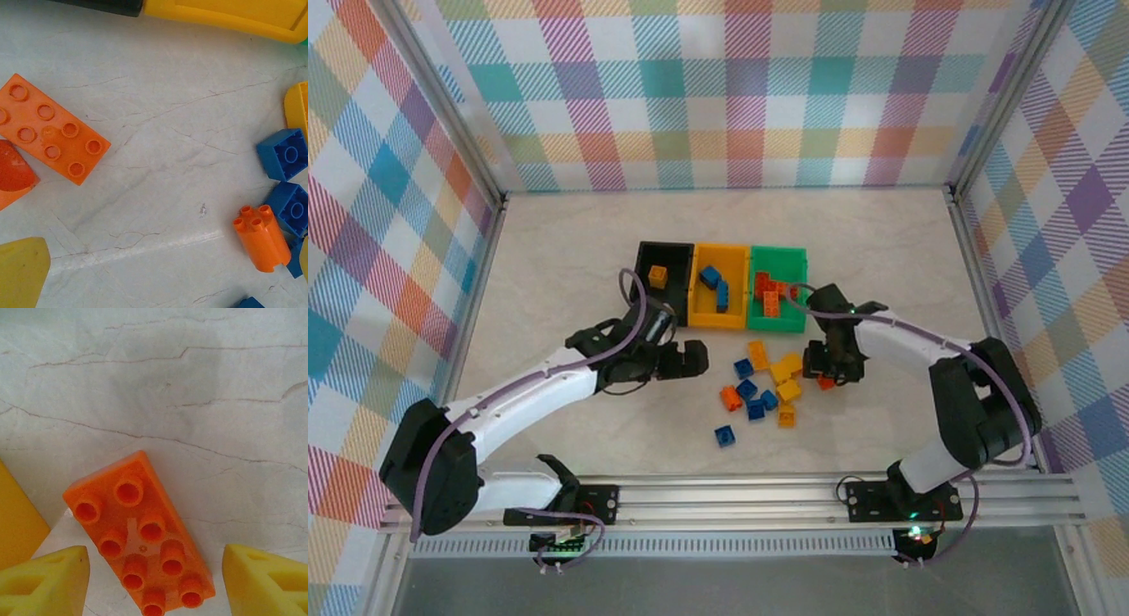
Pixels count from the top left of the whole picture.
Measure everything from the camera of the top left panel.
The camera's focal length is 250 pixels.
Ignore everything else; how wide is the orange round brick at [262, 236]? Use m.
Approx. 0.030 m.

